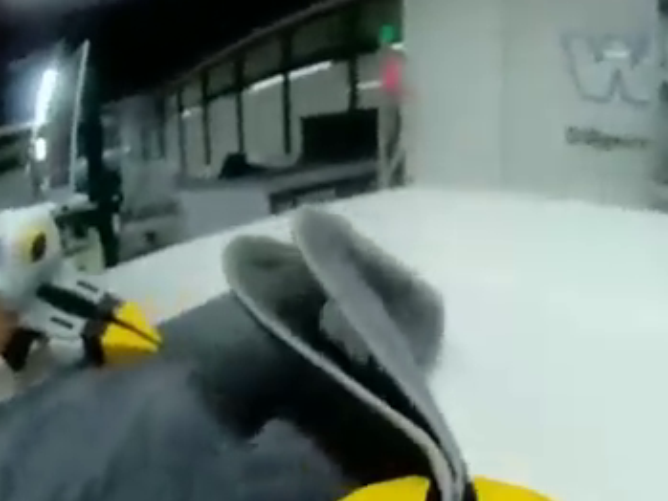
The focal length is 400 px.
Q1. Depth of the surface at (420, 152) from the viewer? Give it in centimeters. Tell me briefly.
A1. Relative to the camera, the surface at (420, 152) sits at a depth of 264.9 centimeters.

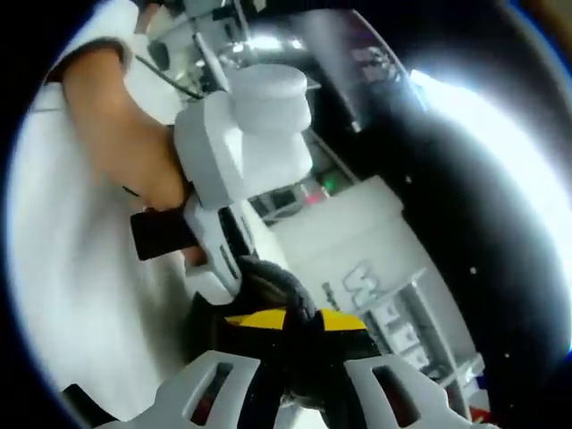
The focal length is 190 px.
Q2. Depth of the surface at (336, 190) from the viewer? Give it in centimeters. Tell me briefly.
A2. Relative to the camera, the surface at (336, 190) sits at a depth of 370.9 centimeters.

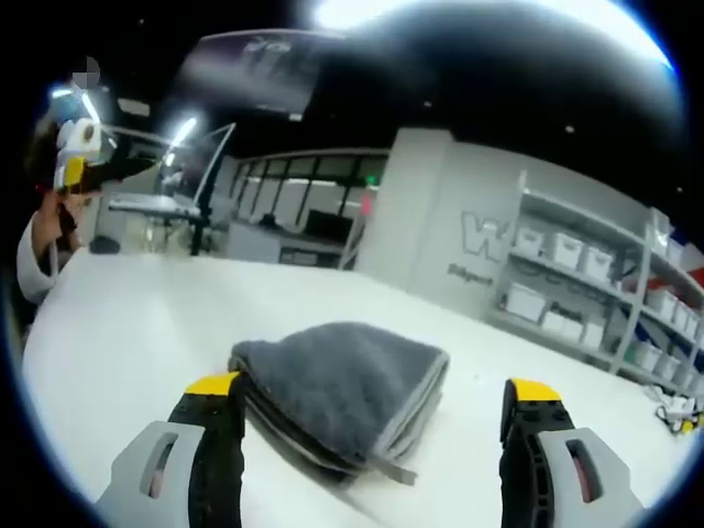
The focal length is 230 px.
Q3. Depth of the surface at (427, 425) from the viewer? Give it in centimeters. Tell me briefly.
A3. Relative to the camera, the surface at (427, 425) sits at a depth of 21.4 centimeters.

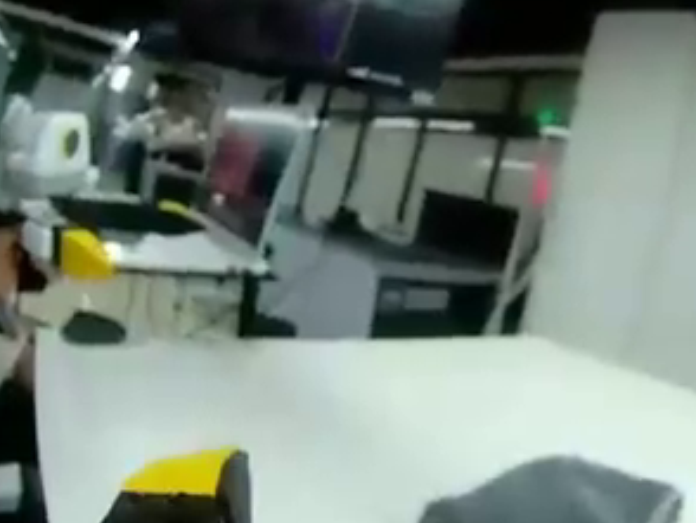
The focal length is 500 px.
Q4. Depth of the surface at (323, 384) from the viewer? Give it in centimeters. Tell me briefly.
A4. Relative to the camera, the surface at (323, 384) sits at a depth of 71.8 centimeters.

